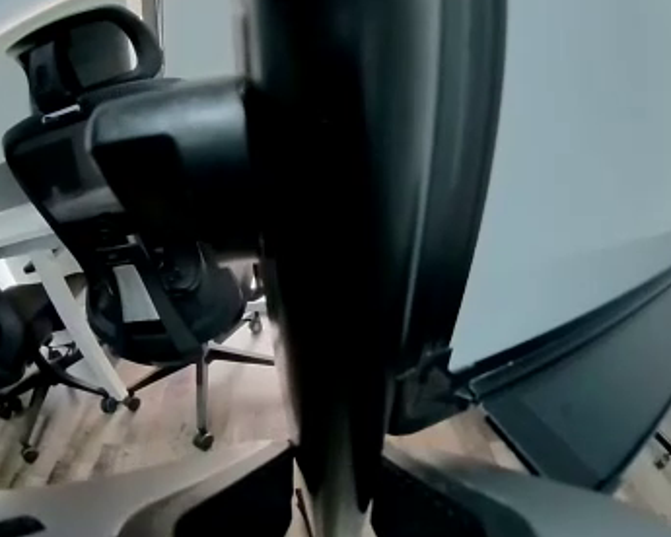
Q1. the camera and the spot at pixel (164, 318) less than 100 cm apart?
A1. yes

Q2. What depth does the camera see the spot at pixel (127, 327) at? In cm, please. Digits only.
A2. 65.4

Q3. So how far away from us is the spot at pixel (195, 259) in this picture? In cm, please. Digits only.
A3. 73.5

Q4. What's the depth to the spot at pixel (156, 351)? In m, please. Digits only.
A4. 0.673

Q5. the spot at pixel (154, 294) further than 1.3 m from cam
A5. no

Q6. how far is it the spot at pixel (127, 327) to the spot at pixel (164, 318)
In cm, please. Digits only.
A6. 11.6

